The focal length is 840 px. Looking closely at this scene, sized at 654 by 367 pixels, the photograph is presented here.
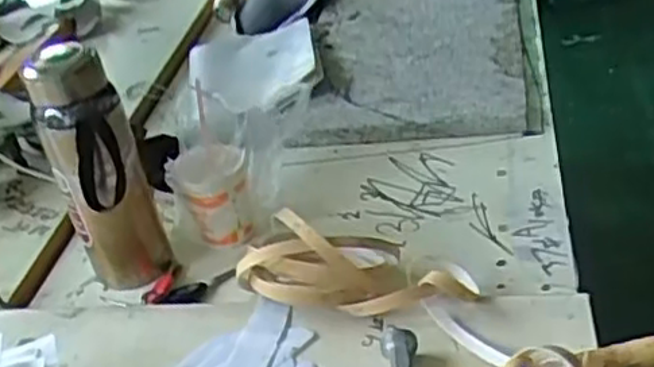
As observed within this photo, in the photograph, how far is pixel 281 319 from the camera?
2.370ft

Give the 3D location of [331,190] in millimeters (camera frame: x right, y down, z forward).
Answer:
(5, 8, 939)

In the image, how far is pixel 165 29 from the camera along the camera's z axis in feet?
4.295

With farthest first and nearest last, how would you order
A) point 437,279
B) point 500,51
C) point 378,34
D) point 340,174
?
point 378,34 → point 500,51 → point 340,174 → point 437,279

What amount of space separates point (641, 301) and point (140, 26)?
40.86 inches

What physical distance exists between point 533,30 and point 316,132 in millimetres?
405

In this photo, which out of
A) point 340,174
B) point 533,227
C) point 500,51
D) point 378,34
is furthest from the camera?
point 378,34

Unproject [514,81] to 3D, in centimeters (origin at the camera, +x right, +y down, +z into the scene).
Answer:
(22.6, -12.3, 100.7)

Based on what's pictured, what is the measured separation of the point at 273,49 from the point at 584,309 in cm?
65.7

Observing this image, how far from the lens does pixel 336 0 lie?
1303 mm

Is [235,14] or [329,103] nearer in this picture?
[329,103]

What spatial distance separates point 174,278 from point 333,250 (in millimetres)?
196

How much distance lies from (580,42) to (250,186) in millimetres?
1863

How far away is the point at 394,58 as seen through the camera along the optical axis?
3.663 feet

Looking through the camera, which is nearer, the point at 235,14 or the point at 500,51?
the point at 500,51

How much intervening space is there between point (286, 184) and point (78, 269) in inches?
9.12

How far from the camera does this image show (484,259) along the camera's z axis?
2.579 feet

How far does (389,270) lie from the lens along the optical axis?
751mm

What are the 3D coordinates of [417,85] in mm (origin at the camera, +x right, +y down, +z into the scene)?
(111, -120, 1030)

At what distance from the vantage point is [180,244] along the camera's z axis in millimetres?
872

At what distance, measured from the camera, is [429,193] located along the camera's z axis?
89.3cm

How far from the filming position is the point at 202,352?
71.3cm

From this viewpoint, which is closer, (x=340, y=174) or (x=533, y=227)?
(x=533, y=227)
